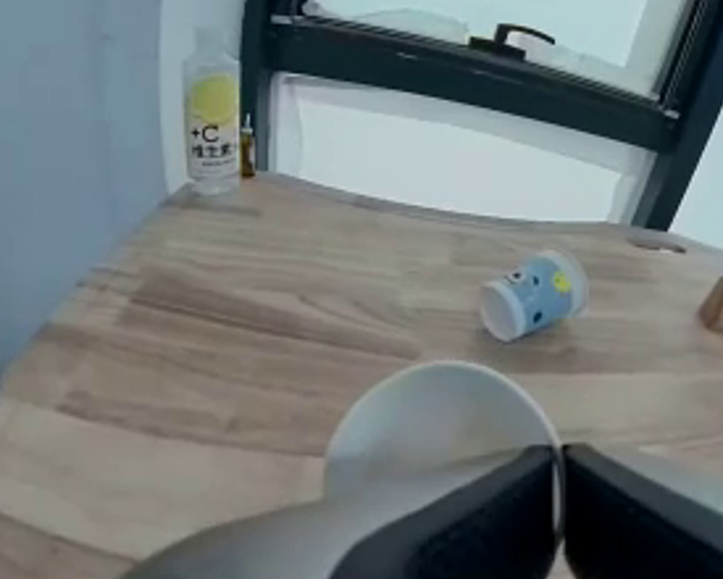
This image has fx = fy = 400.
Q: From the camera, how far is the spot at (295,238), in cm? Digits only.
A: 46.3
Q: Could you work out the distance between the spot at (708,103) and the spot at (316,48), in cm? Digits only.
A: 81.1
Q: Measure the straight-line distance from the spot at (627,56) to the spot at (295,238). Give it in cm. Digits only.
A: 77.5
